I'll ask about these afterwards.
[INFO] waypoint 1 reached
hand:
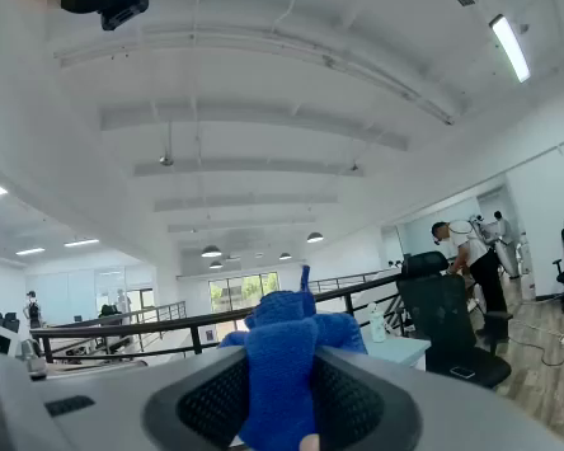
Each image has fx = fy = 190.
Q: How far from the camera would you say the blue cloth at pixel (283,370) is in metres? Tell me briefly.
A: About 0.08 meters from the camera.
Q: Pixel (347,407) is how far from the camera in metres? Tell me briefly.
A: 0.06 meters from the camera.
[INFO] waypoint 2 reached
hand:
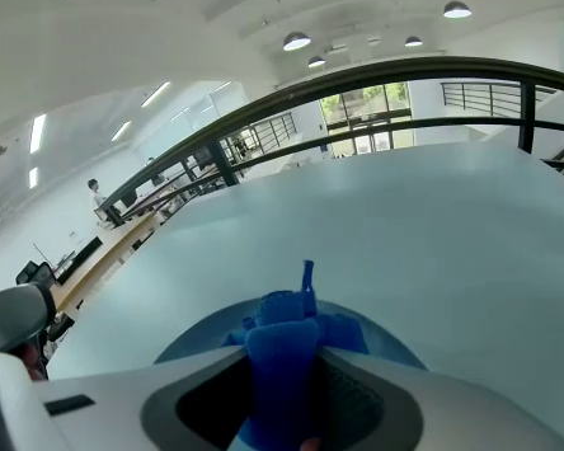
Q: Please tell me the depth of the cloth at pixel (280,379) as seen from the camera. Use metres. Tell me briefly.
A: I'd say 0.08 meters.
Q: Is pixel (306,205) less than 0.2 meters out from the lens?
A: no
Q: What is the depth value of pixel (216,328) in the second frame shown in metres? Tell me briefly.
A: 0.17 meters from the camera.
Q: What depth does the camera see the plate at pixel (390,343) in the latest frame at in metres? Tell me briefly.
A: 0.11 meters or so.
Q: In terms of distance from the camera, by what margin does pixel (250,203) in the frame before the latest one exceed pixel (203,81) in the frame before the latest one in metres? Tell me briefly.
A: About 3.37 meters.
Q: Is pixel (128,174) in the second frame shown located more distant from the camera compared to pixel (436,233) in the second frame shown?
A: yes
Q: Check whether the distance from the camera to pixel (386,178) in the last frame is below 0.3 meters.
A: no
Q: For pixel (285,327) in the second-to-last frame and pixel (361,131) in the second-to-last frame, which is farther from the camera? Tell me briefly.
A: Probably pixel (361,131) in the second-to-last frame.
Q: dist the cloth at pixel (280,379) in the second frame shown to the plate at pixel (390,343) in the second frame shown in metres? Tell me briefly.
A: My estimate is 0.08 meters.
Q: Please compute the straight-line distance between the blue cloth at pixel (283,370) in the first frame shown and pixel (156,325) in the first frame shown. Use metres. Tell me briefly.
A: Around 1.59 meters, point to point.
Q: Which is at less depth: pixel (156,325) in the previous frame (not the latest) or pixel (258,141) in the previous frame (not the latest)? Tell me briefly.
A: Pixel (156,325) in the previous frame (not the latest) is closest.
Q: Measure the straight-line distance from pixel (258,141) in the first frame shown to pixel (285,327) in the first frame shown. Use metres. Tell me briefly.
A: Straight line: 4.06 meters.
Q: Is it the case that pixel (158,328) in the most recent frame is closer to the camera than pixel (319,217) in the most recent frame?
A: yes
